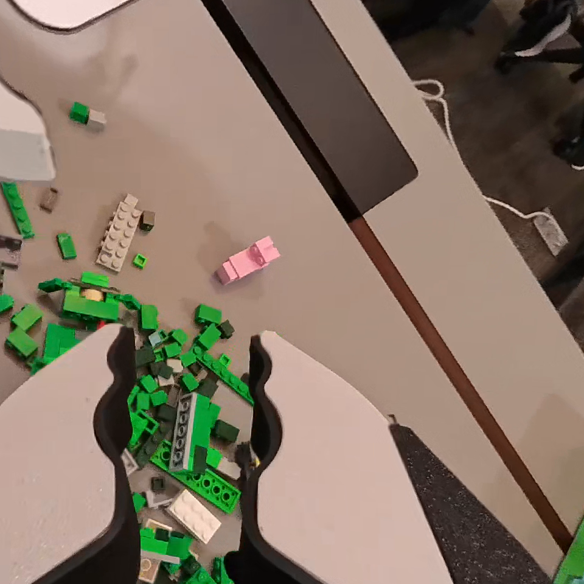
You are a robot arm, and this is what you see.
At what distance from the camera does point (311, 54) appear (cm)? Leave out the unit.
48.3
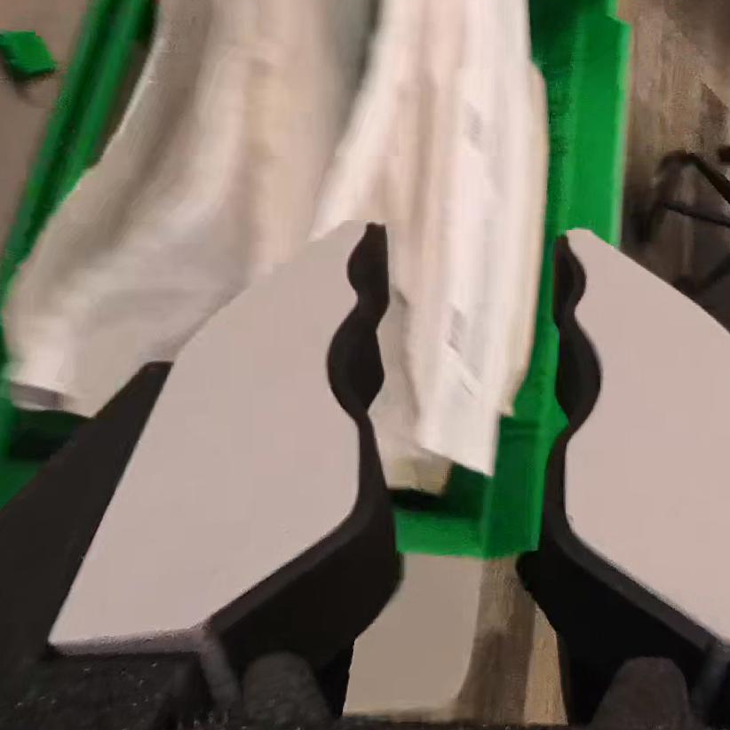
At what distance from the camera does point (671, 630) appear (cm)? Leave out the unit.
6.3
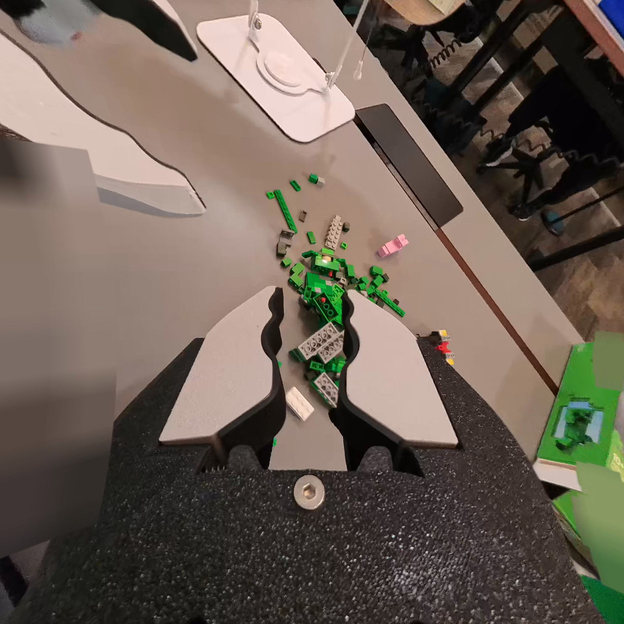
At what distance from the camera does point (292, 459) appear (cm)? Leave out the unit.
26.2
